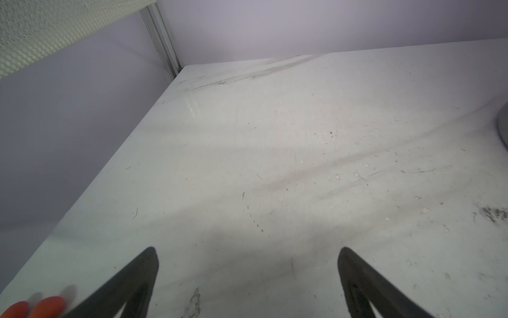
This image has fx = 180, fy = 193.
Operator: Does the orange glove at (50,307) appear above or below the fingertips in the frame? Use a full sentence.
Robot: In the frame, the orange glove at (50,307) is below the fingertips.
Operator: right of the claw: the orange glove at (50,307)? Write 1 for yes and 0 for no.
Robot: 0
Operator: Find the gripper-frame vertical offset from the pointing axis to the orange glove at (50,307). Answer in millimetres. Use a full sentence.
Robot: The gripper's vertical error to the orange glove at (50,307), expressed in its own frame, is 68mm down.
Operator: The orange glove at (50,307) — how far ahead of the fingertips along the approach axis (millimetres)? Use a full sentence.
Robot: Depth-wise, along the approach, the orange glove at (50,307) lies in front of the fingers by 13mm.
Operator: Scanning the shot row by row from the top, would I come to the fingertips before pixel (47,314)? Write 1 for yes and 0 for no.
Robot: 1.
